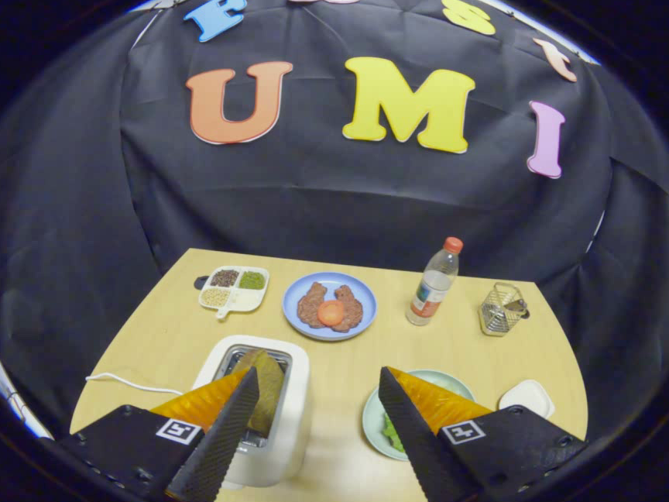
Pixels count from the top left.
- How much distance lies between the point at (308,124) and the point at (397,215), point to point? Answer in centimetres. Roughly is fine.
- My estimate is 40 centimetres.
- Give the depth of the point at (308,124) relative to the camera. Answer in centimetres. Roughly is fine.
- Estimated at 60 centimetres.
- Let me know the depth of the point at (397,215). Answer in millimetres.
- Approximately 732 millimetres.
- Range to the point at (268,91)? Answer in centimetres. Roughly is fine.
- I'd say 52 centimetres.
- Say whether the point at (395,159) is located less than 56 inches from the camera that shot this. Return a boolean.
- True
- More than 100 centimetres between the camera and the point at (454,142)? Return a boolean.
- False
